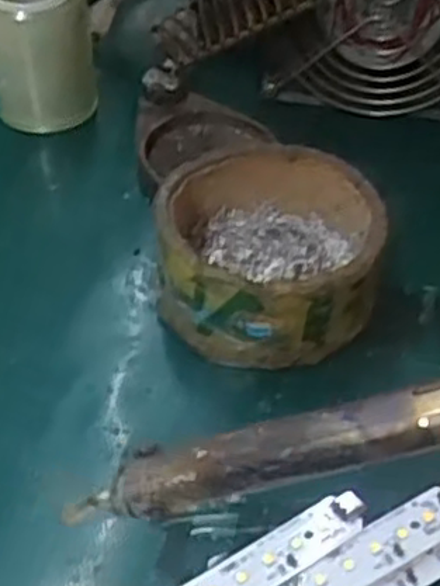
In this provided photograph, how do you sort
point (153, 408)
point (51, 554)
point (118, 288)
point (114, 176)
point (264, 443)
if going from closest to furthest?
point (264, 443) → point (51, 554) → point (153, 408) → point (118, 288) → point (114, 176)

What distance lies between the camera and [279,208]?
1.214 feet

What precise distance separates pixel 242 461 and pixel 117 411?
0.147 metres

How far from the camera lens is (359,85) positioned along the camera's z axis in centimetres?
42.8

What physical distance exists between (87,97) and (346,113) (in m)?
0.131

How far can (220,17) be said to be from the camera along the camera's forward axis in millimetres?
385

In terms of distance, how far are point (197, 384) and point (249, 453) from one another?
153mm

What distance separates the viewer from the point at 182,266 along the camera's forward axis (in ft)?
1.013

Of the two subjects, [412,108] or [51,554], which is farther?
[412,108]

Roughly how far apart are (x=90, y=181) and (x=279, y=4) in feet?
0.383

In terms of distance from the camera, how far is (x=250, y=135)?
0.417 metres

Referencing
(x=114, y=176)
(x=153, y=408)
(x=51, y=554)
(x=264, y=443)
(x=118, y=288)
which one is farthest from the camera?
(x=114, y=176)

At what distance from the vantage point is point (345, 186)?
34.4 cm

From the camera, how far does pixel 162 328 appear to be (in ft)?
1.116

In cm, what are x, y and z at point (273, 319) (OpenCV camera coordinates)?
(2.0, 1.0, 30.8)

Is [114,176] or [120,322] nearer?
[120,322]

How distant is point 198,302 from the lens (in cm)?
31.3

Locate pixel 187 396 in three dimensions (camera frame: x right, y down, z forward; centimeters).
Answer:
(-1.2, 4.0, 31.9)

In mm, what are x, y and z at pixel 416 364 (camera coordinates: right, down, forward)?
(78, 28, 331)

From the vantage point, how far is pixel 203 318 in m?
0.317

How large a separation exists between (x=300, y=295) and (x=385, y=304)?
6.4 cm

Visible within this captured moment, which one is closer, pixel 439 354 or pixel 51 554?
pixel 51 554

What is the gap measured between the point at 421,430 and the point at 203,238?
20.8 centimetres
